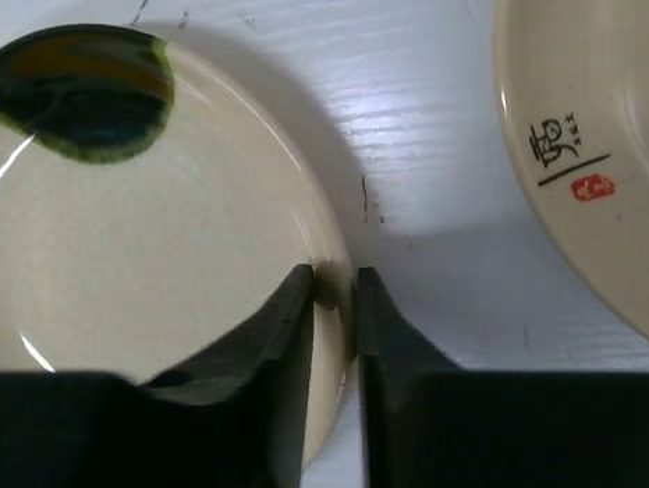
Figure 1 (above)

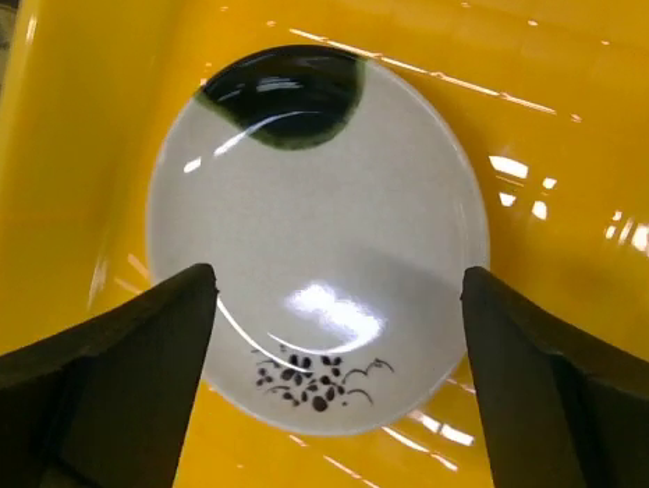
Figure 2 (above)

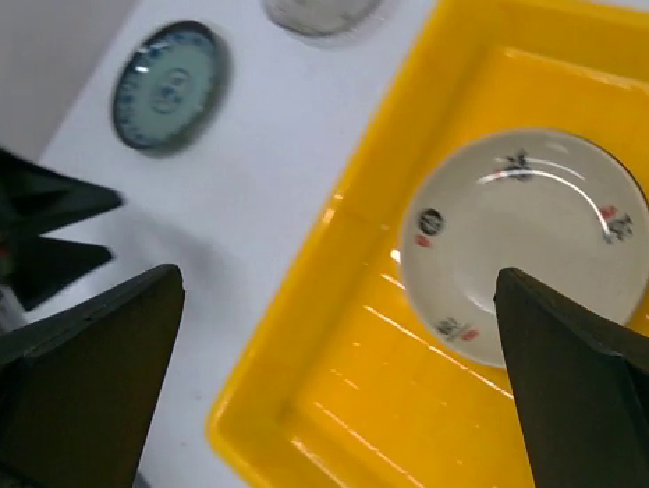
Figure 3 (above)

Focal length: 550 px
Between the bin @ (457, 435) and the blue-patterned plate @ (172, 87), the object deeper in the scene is the blue-patterned plate.
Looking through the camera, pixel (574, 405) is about 9.4 cm away.
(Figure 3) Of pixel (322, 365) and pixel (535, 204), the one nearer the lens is pixel (535, 204).
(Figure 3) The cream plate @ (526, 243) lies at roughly 35.1 cm from the camera.
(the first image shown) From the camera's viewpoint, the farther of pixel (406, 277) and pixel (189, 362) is pixel (406, 277).
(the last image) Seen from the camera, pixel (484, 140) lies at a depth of 35.3 cm.
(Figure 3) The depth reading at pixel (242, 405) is 39.1 cm.
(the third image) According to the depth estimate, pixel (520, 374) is 12.6 cm from the camera.
